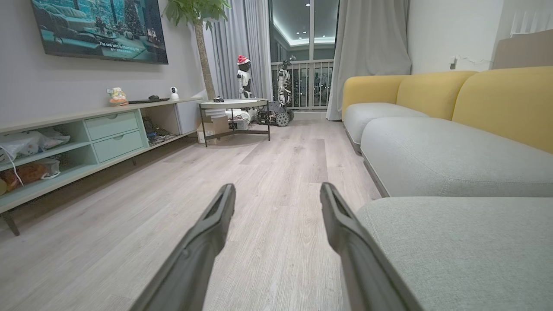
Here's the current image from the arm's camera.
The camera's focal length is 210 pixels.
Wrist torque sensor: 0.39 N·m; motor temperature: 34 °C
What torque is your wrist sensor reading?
0.39 N·m
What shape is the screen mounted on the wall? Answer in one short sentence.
The screen is rectangular.
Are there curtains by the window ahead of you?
Yes, grey ones.
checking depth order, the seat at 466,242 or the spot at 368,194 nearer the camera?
The seat at 466,242.
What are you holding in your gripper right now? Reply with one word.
Nothing
